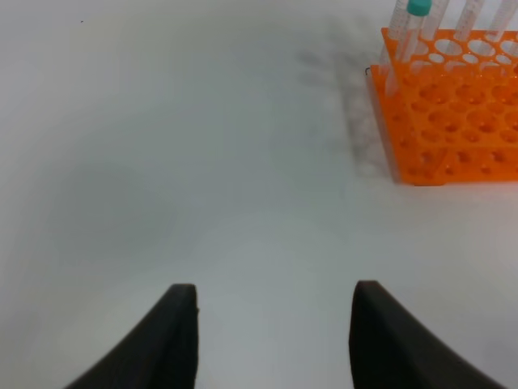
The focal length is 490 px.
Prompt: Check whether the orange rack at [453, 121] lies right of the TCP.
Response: Yes.

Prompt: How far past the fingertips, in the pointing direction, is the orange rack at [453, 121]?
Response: Roughly 28.1 cm ahead of the tips.

